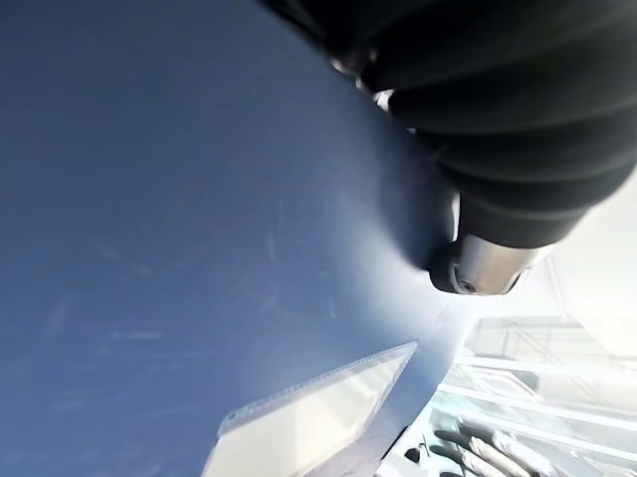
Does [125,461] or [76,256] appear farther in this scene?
[125,461]

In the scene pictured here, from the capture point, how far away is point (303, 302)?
0.237ft

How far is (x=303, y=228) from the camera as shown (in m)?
0.061

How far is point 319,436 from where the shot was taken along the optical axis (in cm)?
12.9

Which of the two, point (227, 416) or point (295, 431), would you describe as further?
point (295, 431)

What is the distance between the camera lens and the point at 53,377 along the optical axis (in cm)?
4.6

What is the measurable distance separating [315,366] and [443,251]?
5.5 cm

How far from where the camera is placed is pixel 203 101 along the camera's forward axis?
1.62 inches

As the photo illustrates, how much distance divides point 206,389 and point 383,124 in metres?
0.066

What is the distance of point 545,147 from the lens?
5.5cm

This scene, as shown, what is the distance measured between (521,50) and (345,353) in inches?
3.34

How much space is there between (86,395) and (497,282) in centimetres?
9.5

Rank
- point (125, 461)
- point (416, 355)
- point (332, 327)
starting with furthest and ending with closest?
point (416, 355)
point (332, 327)
point (125, 461)

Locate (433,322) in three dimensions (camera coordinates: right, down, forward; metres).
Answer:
(0.047, 0.028, 0.136)

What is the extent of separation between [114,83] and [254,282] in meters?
0.036

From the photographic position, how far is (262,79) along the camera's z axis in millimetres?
44

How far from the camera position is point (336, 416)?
125 mm

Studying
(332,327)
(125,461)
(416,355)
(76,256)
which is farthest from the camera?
(416,355)

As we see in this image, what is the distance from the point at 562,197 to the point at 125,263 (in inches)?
3.04

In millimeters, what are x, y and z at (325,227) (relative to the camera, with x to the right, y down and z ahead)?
(0, -6, 65)

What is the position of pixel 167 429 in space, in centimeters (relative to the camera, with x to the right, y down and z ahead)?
(-3.3, 3.6, 6.5)

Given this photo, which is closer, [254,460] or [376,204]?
[376,204]

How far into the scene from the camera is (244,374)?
2.82 inches
